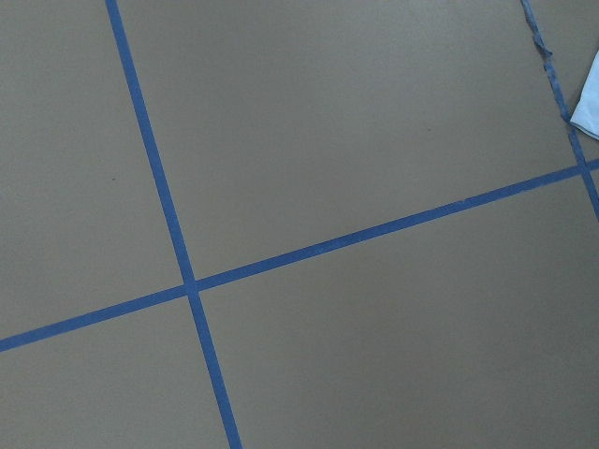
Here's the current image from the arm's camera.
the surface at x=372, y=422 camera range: 39.2 cm.
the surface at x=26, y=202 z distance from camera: 38.3 cm.
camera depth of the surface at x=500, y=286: 41.6 cm.
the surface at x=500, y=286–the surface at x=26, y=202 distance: 44.1 cm.
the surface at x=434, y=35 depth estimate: 43.6 cm.
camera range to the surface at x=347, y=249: 40.6 cm.
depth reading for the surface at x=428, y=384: 40.1 cm.
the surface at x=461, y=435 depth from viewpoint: 39.9 cm.
